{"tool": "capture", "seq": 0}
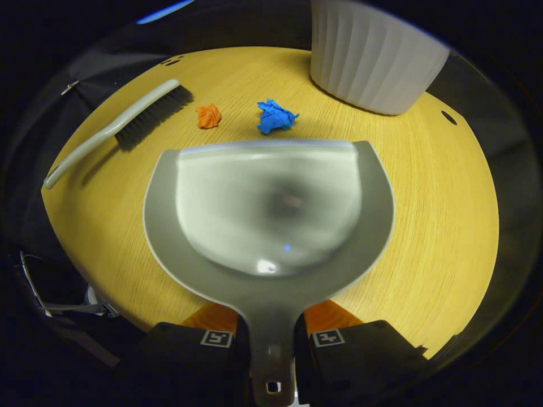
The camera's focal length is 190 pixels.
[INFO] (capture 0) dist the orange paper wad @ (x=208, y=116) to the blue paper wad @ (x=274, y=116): 8.2 centimetres
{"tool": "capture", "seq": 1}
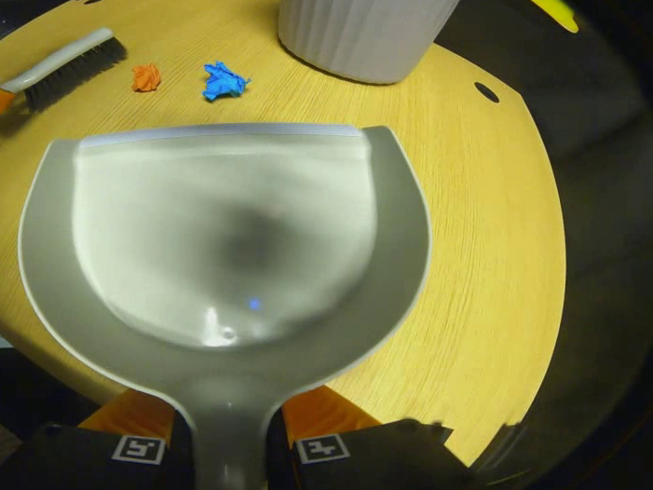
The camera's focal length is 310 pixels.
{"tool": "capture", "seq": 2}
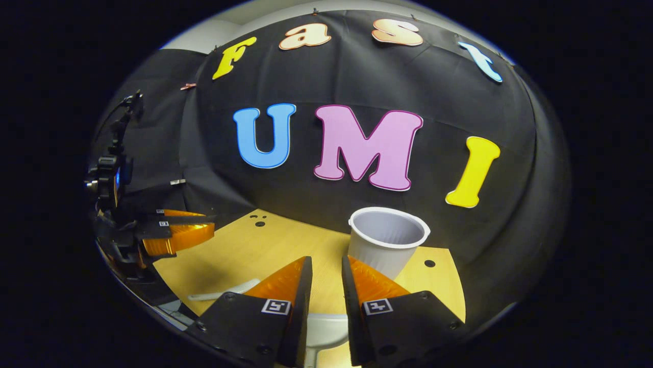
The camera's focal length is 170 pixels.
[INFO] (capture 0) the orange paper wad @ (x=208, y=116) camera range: 19.1 centimetres
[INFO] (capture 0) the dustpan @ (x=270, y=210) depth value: 16.2 centimetres
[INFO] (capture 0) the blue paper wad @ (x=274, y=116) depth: 18.3 centimetres
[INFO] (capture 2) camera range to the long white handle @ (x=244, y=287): 37.3 centimetres
